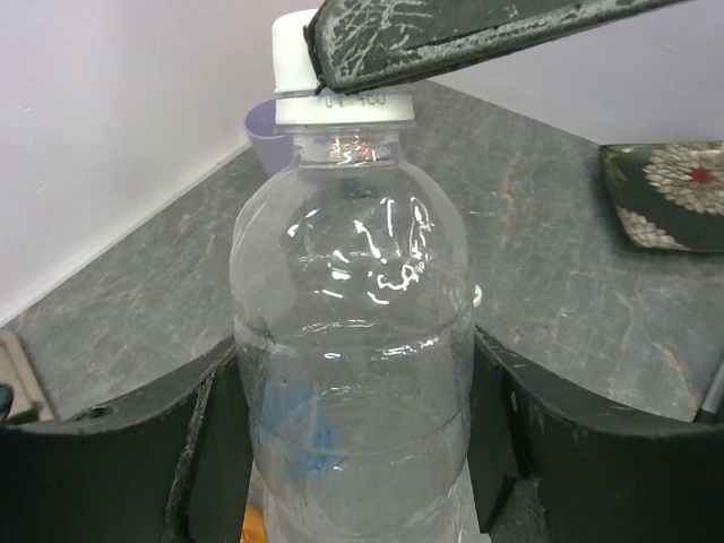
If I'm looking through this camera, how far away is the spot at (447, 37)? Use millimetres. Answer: Maybe 80 mm.
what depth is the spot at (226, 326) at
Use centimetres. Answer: About 54.1 cm.
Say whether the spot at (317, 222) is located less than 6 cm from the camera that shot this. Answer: No
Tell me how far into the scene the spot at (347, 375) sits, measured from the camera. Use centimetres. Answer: It's roughly 9.0 cm from the lens.
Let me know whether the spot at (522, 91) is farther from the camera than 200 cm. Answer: No
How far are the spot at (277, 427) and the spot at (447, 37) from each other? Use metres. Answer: Around 0.087 m.
